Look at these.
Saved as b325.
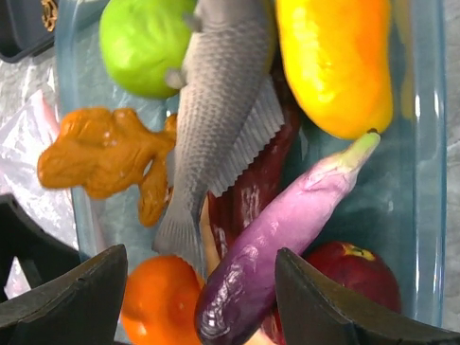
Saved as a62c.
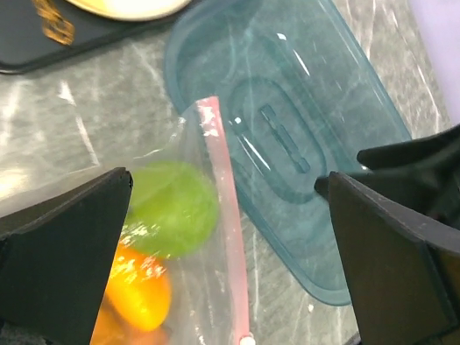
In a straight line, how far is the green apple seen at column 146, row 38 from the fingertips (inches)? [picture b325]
6.6

